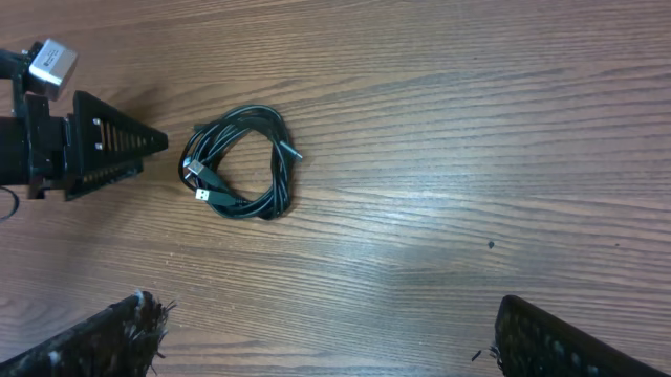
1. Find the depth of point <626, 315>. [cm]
It's about 27.8cm away.
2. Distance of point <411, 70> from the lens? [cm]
I'd estimate 34.8cm.
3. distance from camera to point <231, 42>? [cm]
About 40.8cm from the camera.
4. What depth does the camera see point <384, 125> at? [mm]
Maybe 348mm.
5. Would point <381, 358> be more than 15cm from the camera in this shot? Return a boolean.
true
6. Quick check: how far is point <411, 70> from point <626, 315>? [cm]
Somewhere around 28.6cm.
